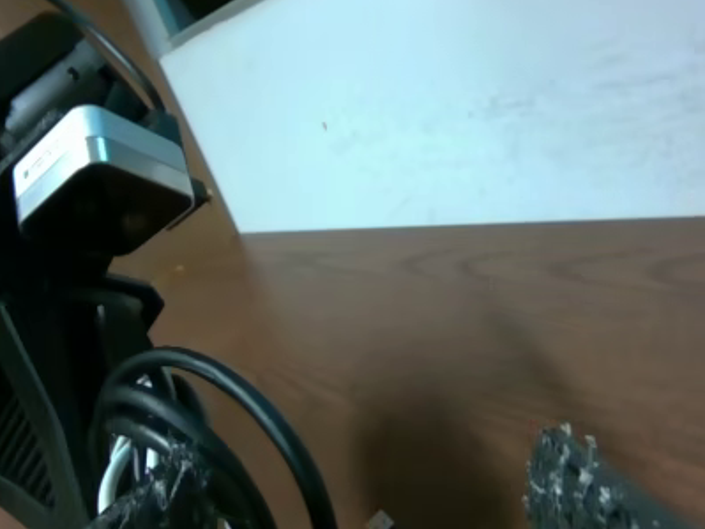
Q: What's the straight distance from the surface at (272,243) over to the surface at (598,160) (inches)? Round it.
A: 22
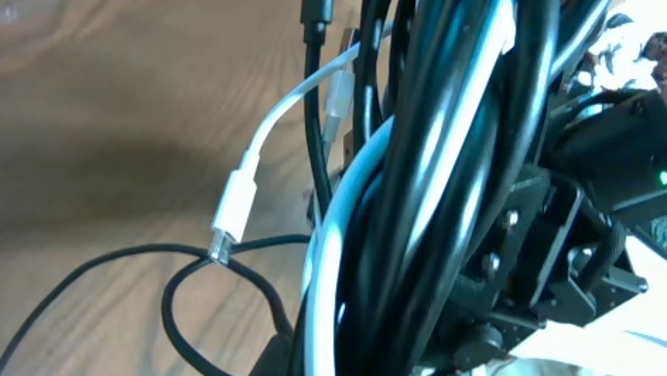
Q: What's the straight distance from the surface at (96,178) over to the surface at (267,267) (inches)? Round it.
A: 7
